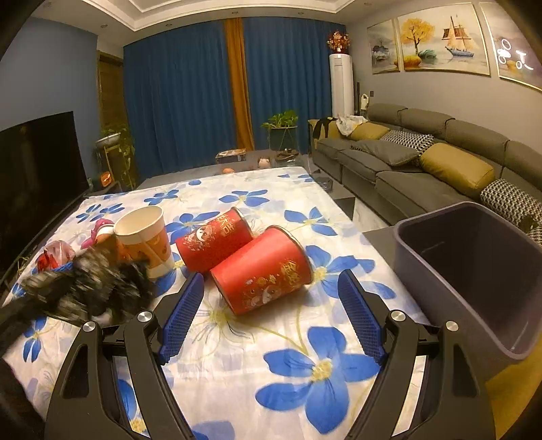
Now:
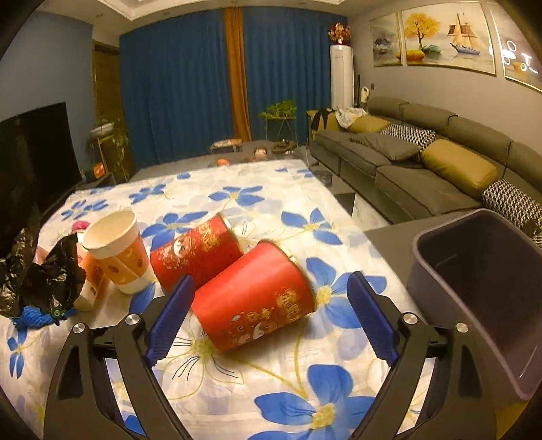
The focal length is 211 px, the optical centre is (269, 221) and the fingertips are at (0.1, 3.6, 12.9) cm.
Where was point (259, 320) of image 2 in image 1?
[267, 284]
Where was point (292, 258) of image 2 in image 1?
[294, 238]
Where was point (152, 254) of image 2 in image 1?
[178, 241]
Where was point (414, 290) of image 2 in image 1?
[401, 272]
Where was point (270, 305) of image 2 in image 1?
[276, 272]
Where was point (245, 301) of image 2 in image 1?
[256, 269]
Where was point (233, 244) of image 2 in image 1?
[246, 230]
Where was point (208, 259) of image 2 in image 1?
[225, 244]
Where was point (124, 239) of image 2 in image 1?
[154, 228]
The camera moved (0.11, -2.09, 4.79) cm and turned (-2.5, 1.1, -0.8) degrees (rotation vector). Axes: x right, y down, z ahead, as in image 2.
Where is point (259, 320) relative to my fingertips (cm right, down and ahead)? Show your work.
Same point in image 1: (267, 284)
Lens distortion: too large to triangulate
Depth ≈ 13.5 cm
Right of the camera ≈ -0.7 cm
Down from the camera ≈ 6.9 cm
Offset = (right, down, depth) - fingertips = (-0.7, 6.9, 13.5) - (0.1, 3.6, 12.9) = (-0.8, 3.3, 0.6) cm
Would the fingertips close on that exact spot? no
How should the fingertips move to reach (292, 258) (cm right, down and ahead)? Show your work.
Same point in image 1: (294, 238)
Lens distortion: small
With the camera's turn undone = (294, 238) rotated by (2.5, -1.1, 0.8) degrees = (290, 229)
Disparity in y = 229 - 258 = -29 px
Pixels from centre = 229 - 221 = 8 px
Depth = (focal length * move down - pixels from centre * move ahead) / disparity = (211 * (-2.09) - 8 * 4.79) / (-29) = (-440.99 - 38.32) / (-29) = -479.31 / (-29) = 16.5 cm
Right of the camera = (x - centre x) * depth / focal length = (292 - 269) * 16.5 / 211 = 1.8 cm
Down from the camera = (y - centre y) * depth / focal length = (258 - 221) * 16.5 / 211 = 2.9 cm
Offset = (right, down, depth) - fingertips = (1.8, 2.9, 16.5) - (0.1, 3.6, 12.9) = (1.7, -0.7, 3.6) cm
Would the fingertips close on that exact spot? no
